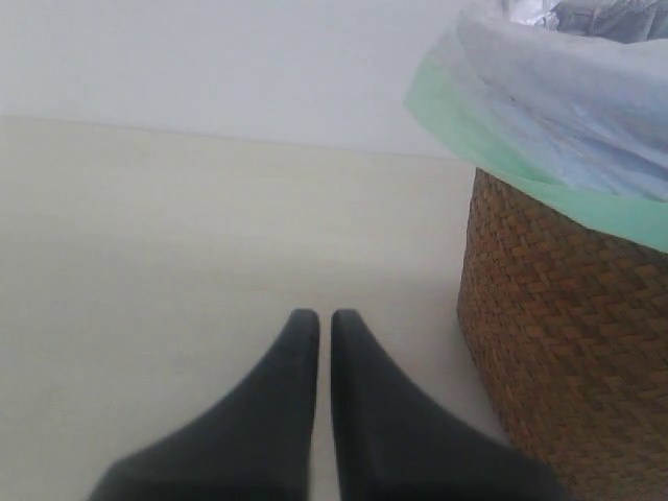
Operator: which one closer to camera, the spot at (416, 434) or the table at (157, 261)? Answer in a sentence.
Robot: Weighing the spot at (416, 434) against the table at (157, 261) for camera distance, the nearer is the spot at (416, 434).
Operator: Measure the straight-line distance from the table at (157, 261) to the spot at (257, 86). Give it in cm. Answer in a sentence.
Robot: Taking depth into account, the table at (157, 261) and the spot at (257, 86) are 28.0 cm apart.
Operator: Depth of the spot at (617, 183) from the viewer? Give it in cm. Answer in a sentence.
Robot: From the lens, the spot at (617, 183) is about 17.7 cm away.
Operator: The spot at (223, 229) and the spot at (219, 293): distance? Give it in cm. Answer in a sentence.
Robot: A straight line from the spot at (223, 229) to the spot at (219, 293) would be 9.5 cm long.
